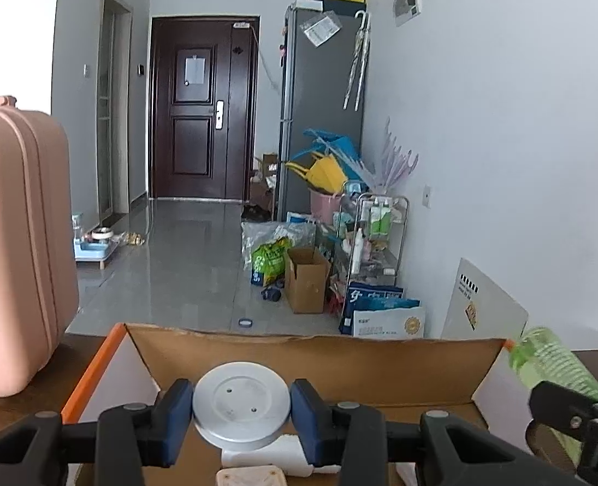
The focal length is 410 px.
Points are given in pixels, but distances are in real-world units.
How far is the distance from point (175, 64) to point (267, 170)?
1.674 meters

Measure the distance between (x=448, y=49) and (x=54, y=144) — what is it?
5.153 feet

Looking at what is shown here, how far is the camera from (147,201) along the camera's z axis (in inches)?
166.65

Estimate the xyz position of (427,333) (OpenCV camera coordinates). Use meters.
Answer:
(0.517, 0.343, 1.537)

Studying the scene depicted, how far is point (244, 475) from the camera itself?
0.669 feet

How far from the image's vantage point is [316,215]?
2.606 m

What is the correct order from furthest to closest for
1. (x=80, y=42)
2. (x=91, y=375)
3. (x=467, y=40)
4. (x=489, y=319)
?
(x=80, y=42), (x=467, y=40), (x=489, y=319), (x=91, y=375)

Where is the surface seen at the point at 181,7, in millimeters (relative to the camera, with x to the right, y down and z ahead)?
(-1165, -2599, 3789)

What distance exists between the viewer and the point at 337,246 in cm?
212.5

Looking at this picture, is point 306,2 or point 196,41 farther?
point 196,41

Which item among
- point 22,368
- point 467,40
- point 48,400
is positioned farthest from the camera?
point 467,40

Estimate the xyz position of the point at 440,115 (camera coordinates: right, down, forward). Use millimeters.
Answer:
(588, -526, 1550)

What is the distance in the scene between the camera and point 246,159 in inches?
174.00

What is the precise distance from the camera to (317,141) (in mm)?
2617

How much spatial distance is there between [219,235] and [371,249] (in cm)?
176.2

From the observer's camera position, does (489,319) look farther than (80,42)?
No

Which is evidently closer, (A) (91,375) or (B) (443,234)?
(A) (91,375)

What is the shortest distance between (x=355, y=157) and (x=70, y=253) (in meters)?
2.141

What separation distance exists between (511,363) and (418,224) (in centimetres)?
162.3

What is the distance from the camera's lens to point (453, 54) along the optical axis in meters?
1.398

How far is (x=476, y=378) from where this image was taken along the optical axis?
32.9 cm

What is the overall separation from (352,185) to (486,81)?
1043 millimetres

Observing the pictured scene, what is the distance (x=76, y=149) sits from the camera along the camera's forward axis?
2533 millimetres
